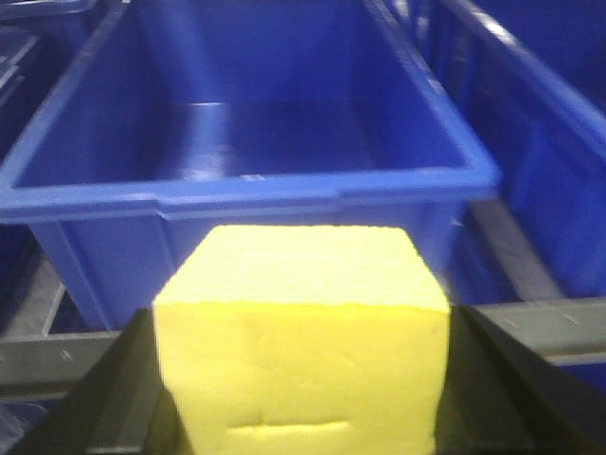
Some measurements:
Ranking the grey crossbar at (539, 322) and the spot at (135, 341) by distance from the camera, which comes out farther?
=> the grey crossbar at (539, 322)
Okay, the spot at (390, 218) versus the spot at (536, 45): which one's closer to the camera?
=> the spot at (390, 218)
If you stretched a string from the spot at (536, 45) straight to the grey crossbar at (539, 322), how long would it be (centimetres)?
=> 49.9 cm
Compute the norm of the vector from the spot at (135, 341) to the spot at (88, 280). In centimetres, please.
=> 29.2 cm
